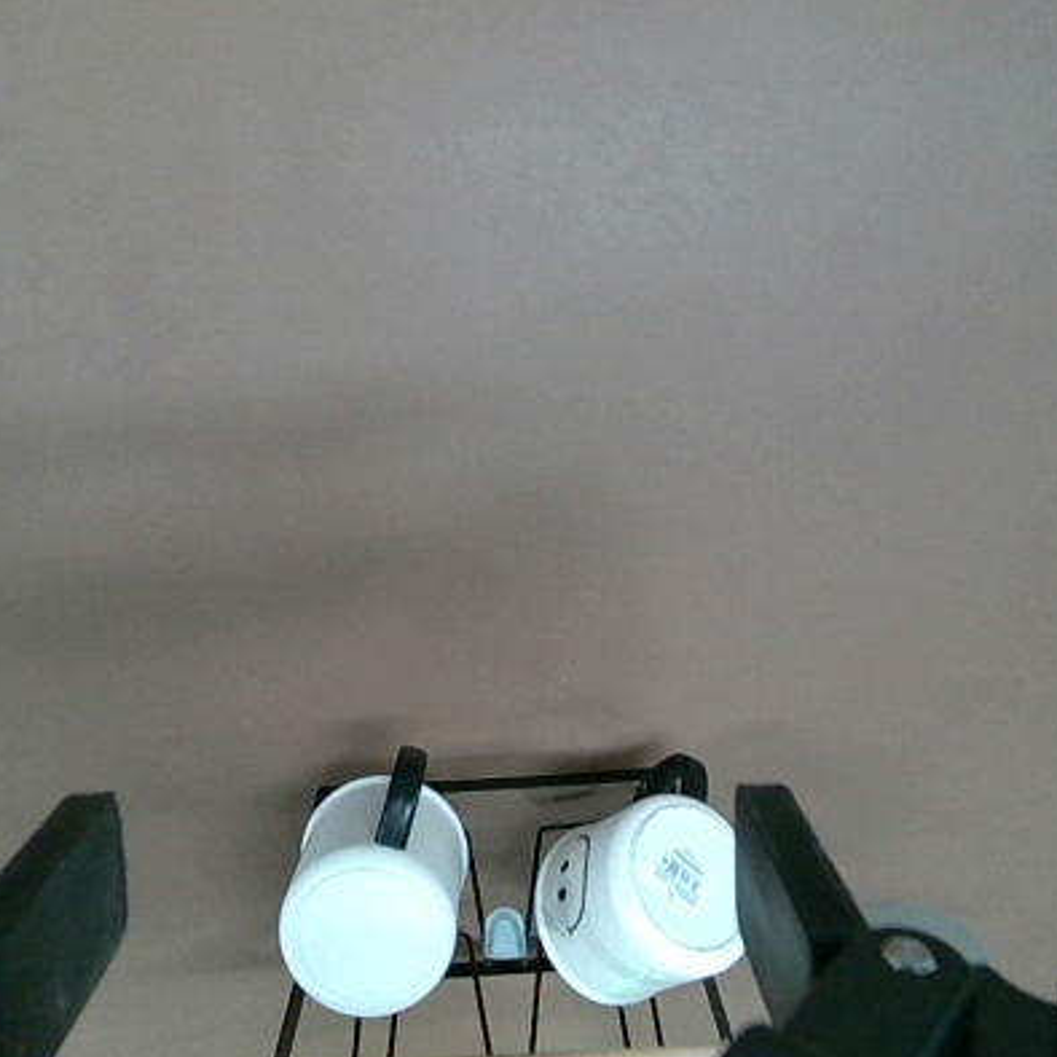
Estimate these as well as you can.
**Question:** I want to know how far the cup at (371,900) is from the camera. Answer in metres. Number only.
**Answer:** 0.495

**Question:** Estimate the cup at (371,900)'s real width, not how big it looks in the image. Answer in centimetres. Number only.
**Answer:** 7.9

